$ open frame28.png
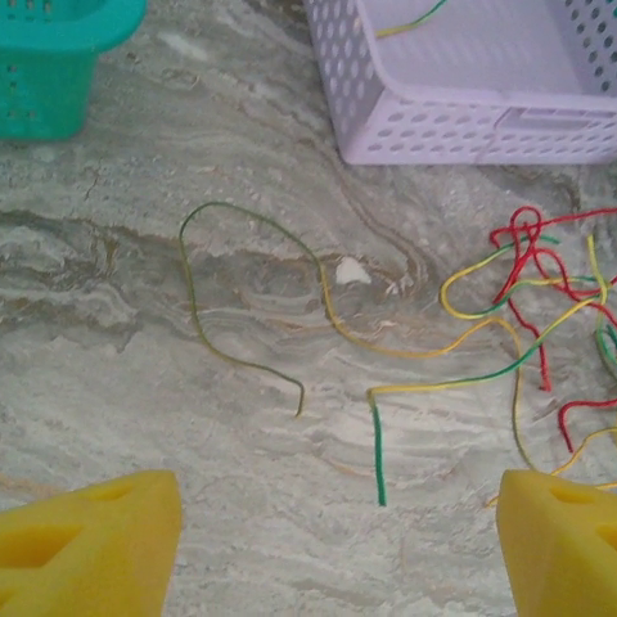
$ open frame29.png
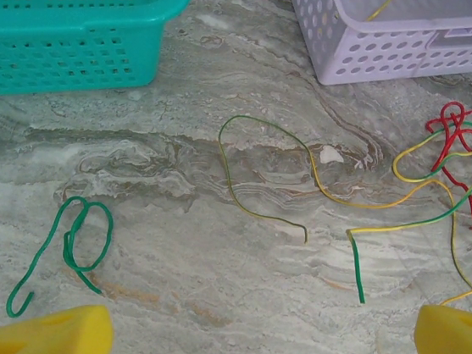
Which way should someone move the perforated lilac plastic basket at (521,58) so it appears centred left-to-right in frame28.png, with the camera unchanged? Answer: left
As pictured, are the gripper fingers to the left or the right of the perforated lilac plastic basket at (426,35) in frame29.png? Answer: left
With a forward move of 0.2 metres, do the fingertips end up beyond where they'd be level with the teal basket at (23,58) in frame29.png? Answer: yes
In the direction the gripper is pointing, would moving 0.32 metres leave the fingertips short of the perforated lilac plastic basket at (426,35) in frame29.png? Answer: no
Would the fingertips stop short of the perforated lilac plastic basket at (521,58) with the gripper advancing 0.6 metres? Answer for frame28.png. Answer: no
